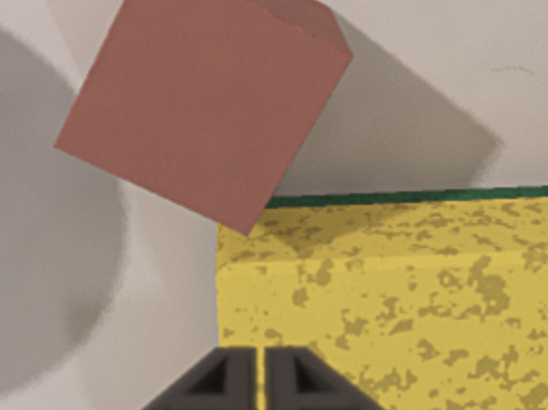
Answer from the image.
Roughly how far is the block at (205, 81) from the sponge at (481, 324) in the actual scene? Around 3.3 in.
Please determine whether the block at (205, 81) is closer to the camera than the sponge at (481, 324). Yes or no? Yes.
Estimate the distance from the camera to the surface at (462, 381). Around 8.4 in.
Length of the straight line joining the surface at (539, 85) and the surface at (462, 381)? Around 2.9 in.
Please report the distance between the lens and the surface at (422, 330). Around 8.1 in.
